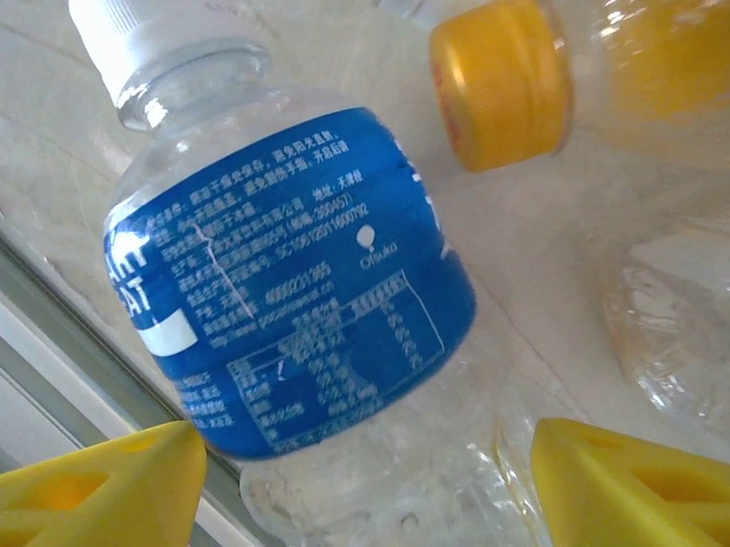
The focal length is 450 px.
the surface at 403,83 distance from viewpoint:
11.8 centimetres
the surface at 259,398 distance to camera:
6.8 centimetres
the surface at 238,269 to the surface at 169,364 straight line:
2.1 centimetres
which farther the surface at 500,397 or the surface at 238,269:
the surface at 500,397
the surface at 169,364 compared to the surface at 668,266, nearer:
the surface at 169,364
